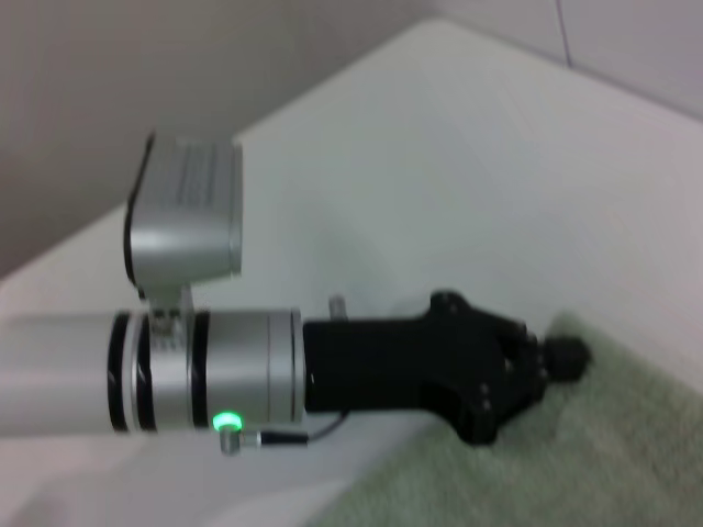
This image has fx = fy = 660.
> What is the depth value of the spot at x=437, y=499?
approx. 321 mm
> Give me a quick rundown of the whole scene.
A silver robot arm with a black gripper and a boxy camera-like unit mounted on it reaches in from the left. The gripper tip is at a greyish-green cloth lying on a white surface. A green light glows on the arm, and the image is a bit blurry.
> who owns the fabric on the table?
Can't tell from the photo.
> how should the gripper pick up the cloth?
Pinch an edge or corner and lift slowly.
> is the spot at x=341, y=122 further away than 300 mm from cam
yes
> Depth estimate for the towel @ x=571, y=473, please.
approx. 307 mm
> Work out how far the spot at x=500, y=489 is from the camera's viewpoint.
approx. 314 mm
